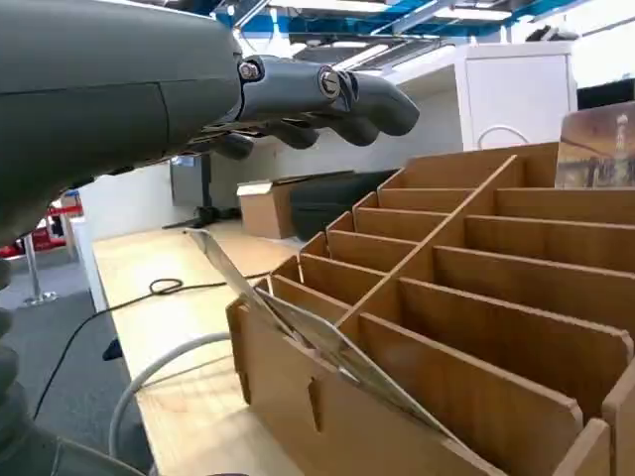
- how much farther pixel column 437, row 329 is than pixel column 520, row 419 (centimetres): 6.2
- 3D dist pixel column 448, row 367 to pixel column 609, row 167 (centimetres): 12.3
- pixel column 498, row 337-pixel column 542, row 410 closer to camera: pixel column 542, row 410
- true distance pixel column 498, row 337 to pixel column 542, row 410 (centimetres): 4.3
